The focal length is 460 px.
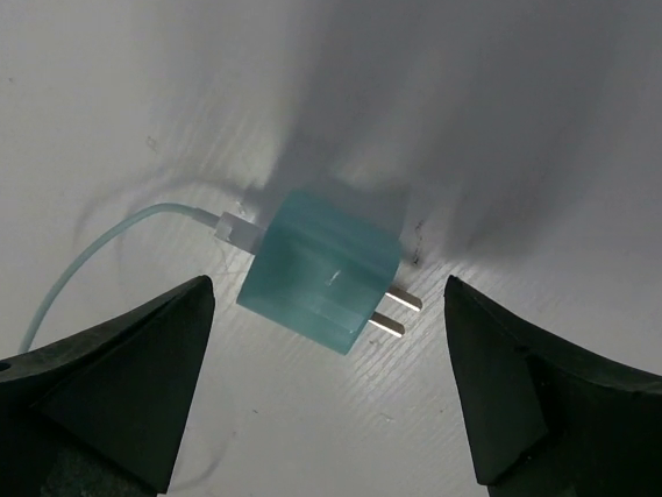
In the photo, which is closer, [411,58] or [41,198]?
[411,58]

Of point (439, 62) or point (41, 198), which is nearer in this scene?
point (439, 62)

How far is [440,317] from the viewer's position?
17.1 cm

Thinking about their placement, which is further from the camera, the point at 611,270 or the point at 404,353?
the point at 404,353

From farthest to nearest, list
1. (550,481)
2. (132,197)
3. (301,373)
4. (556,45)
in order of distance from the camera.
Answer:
(301,373)
(132,197)
(556,45)
(550,481)

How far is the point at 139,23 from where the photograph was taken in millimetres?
145

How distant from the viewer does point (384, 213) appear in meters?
0.158

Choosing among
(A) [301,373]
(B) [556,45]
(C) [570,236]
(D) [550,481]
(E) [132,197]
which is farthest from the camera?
(A) [301,373]

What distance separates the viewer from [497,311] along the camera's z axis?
0.112 metres

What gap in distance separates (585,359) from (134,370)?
9.0cm

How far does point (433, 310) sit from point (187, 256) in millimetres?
97

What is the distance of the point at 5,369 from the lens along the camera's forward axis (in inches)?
3.11

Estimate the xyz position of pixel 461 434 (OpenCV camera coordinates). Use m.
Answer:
(0.055, 0.079, 0.194)

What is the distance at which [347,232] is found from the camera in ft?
0.497

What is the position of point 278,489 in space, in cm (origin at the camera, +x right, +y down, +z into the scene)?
(-2.6, 12.0, 23.1)

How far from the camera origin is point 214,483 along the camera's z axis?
238 mm

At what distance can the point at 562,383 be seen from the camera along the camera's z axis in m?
0.069

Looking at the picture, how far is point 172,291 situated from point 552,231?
0.398 ft

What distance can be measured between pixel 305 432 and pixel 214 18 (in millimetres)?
172

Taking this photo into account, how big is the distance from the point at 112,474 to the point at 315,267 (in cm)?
7.6

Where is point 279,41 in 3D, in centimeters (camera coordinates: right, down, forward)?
(-1.6, -6.4, 14.0)

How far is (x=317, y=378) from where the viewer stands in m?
0.195

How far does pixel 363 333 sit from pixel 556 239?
0.258 feet
